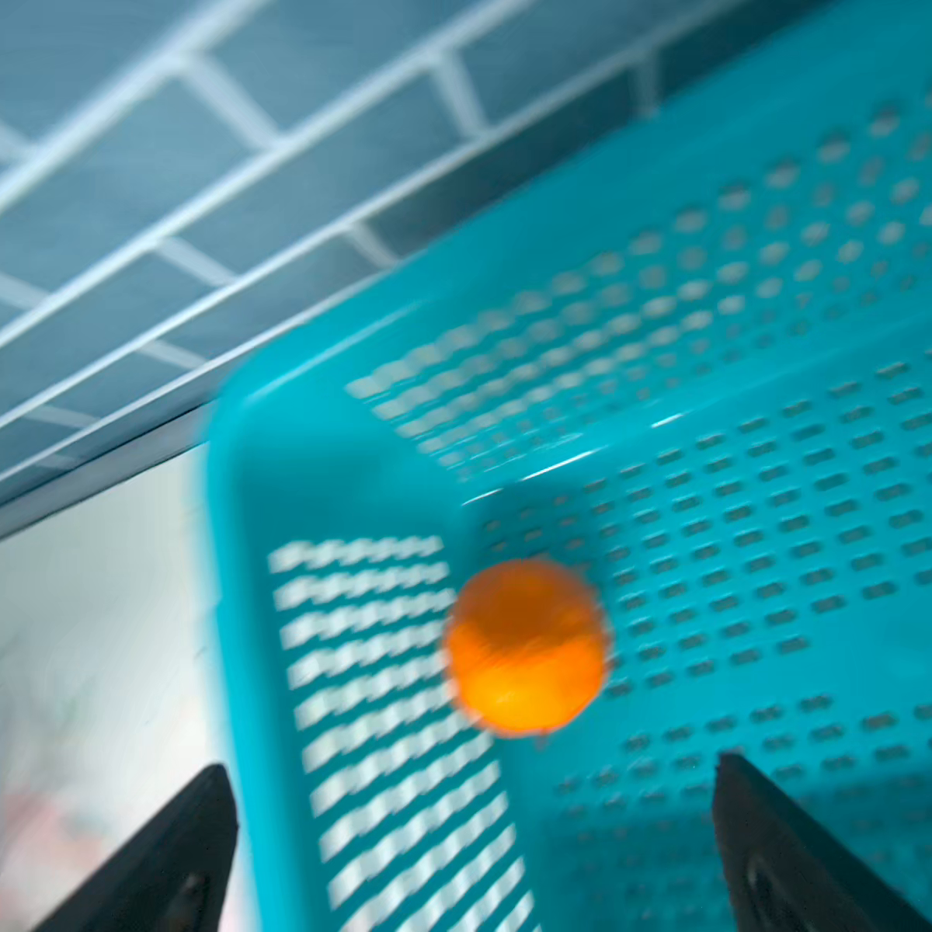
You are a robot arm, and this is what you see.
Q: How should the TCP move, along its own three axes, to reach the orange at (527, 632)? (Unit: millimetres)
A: Move 21 millimetres right, 25 millimetres down and 65 millimetres forward.
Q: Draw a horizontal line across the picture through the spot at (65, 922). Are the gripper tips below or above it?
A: In the picture, the gripper tips are above the spot at (65, 922).
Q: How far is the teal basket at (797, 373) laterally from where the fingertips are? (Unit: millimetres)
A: It comes to 123 millimetres right.
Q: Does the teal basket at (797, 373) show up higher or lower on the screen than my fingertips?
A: In the photo, the teal basket at (797, 373) appears higher than the fingertips.
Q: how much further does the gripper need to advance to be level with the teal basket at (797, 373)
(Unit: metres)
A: Around 0.129 metres to go.
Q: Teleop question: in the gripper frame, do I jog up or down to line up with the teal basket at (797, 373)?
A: The gripper should go up.
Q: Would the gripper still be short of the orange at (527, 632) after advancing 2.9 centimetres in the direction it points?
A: yes
